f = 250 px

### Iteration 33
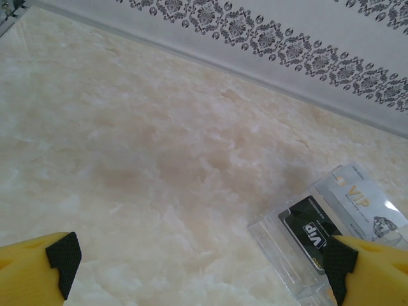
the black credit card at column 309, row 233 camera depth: 315 millimetres
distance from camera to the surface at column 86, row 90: 362 millimetres
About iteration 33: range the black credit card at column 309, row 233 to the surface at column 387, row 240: 87 millimetres

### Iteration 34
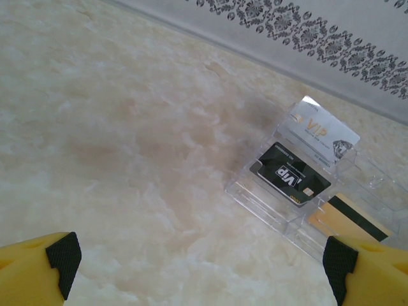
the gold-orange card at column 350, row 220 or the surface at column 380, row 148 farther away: the surface at column 380, row 148
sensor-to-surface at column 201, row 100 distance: 384 millimetres
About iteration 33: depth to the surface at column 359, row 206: 309 millimetres

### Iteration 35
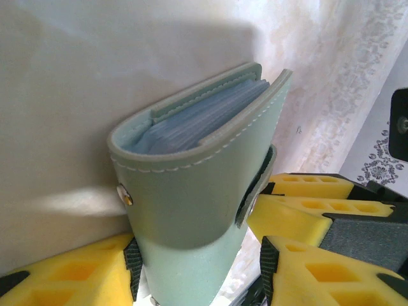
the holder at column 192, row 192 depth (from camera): 68 millimetres

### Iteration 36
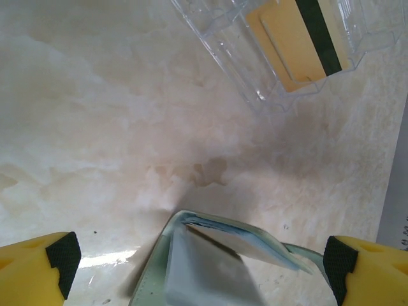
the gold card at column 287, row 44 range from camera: 203 millimetres
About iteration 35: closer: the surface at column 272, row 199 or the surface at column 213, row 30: the surface at column 213, row 30
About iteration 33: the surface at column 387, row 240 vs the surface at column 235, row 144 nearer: the surface at column 387, row 240

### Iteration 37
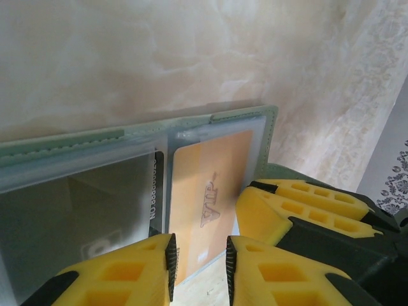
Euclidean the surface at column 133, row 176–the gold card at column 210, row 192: 53 millimetres
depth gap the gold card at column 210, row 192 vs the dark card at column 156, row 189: 31 millimetres
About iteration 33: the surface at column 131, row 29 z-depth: 466 millimetres
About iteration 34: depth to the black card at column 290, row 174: 312 millimetres
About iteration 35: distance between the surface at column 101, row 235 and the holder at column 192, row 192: 37 millimetres
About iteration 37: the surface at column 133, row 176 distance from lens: 94 millimetres
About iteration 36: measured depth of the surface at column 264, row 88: 255 millimetres
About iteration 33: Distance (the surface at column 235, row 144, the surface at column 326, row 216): 164 millimetres
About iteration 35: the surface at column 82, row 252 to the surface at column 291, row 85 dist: 136 millimetres
